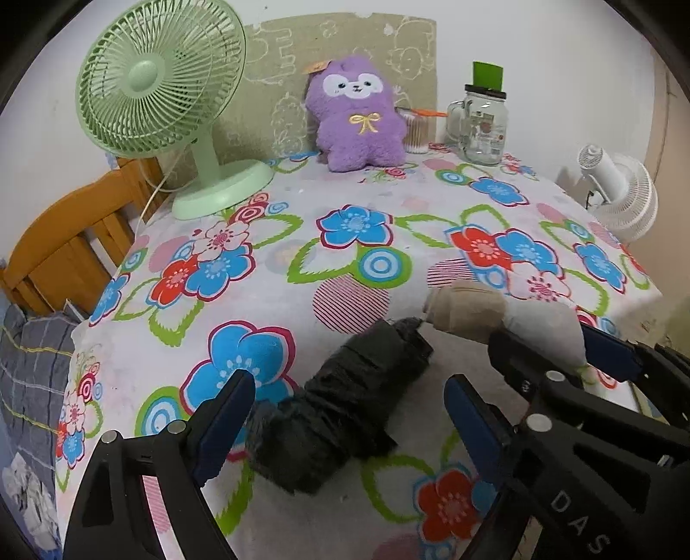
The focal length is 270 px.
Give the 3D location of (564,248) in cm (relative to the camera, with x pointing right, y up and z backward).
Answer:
(23.8, 5.7, -21.5)

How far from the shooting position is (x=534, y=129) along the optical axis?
1.426ft

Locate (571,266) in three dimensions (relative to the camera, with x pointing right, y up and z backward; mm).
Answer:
(226, 35, -196)

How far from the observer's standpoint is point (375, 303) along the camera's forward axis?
18.6cm

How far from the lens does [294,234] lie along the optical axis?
0.829 feet

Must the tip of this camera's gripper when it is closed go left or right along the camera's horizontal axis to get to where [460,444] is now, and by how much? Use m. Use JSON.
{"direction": "right", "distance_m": 0.060}

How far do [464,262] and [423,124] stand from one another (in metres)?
0.308

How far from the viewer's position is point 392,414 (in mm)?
133

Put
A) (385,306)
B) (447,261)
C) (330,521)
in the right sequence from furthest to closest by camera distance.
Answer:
1. (447,261)
2. (385,306)
3. (330,521)

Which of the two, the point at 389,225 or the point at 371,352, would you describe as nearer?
the point at 371,352

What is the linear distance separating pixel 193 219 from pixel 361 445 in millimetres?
346

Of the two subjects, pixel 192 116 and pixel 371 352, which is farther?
pixel 192 116

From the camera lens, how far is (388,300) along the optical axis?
0.187 m

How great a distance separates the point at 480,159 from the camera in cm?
36.2

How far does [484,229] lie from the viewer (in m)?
0.238

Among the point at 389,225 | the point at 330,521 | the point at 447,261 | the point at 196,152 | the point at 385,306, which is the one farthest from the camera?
the point at 196,152

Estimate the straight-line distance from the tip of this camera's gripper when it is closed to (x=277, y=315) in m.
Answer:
0.079

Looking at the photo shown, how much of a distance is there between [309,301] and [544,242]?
24.9 centimetres

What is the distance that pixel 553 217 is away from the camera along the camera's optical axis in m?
0.257

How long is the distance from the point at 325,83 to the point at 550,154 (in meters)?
0.627

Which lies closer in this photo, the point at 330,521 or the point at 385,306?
the point at 330,521

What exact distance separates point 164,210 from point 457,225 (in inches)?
17.61

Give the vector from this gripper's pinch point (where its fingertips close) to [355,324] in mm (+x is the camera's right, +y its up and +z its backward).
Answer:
(5, 19, -45)

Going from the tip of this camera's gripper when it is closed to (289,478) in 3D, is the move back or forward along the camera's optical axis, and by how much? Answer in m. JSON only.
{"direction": "back", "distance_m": 0.046}

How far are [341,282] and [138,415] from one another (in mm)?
188

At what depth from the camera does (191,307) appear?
19.7cm

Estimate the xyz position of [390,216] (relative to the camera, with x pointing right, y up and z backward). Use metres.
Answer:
(0.044, 0.086, -0.259)
